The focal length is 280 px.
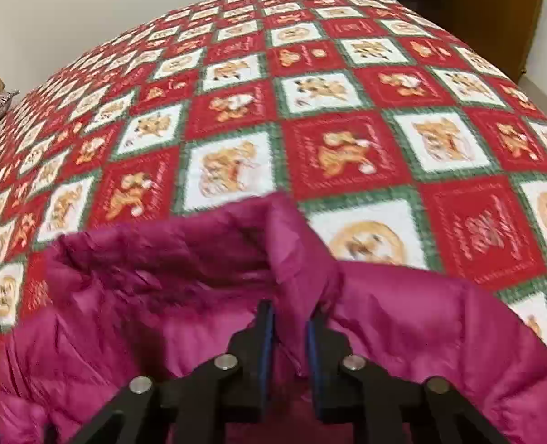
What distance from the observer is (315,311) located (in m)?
0.116

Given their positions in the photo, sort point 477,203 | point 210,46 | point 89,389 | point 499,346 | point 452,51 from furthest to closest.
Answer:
point 210,46 > point 452,51 > point 477,203 > point 89,389 > point 499,346

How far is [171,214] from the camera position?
8.03 inches

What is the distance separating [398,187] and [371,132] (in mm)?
61

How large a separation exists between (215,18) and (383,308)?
0.665m

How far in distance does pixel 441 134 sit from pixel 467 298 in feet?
0.504

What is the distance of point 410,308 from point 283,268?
0.069 m

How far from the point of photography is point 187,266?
144mm

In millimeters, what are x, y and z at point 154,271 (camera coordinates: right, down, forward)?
(-68, 27, 148)

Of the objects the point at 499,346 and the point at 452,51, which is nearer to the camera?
the point at 499,346

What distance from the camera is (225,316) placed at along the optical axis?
0.146m

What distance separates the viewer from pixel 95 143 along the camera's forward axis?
0.287m

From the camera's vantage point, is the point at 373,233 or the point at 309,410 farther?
the point at 373,233

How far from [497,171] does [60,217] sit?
41.3 cm

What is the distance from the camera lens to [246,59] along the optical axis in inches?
12.92

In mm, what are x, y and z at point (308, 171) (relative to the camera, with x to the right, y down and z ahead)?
(26, -38, 205)

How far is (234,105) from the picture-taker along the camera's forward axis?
0.267 meters

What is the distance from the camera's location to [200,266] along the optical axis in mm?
144

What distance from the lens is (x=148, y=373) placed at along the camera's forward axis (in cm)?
13.2

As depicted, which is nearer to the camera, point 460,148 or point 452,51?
point 460,148

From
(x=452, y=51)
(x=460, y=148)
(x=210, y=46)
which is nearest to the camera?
(x=460, y=148)

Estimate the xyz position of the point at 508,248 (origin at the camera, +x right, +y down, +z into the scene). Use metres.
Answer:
(0.164, 0.015, 0.144)

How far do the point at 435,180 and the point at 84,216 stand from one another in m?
0.304
